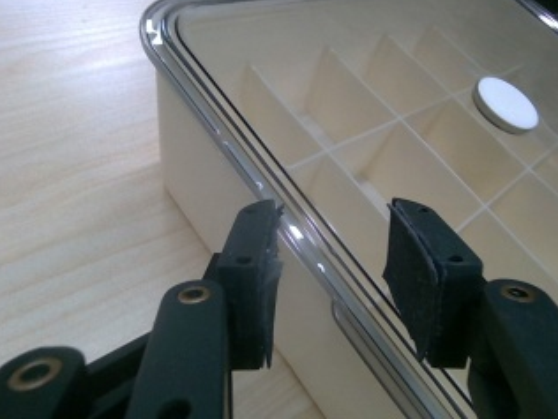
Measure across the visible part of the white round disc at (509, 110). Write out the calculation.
Actual span ≈ 3.5 cm
Edges: (479, 80), (529, 130)
Span in the image = √((529 − 479)² + (130 − 80)²) = 71 px
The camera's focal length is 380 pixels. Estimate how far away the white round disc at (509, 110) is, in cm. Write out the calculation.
Distance from the camera = focal length × actual span ÷ span in the image = 380 × 3.5 ÷ 71 = 18.7 cm
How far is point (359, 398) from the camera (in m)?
0.105
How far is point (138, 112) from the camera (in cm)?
21.7
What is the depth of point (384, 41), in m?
0.257
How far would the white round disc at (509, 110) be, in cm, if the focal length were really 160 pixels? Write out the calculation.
Distance from the camera = focal length × actual span ÷ span in the image = 160 × 3.5 ÷ 71 = 7.9 cm
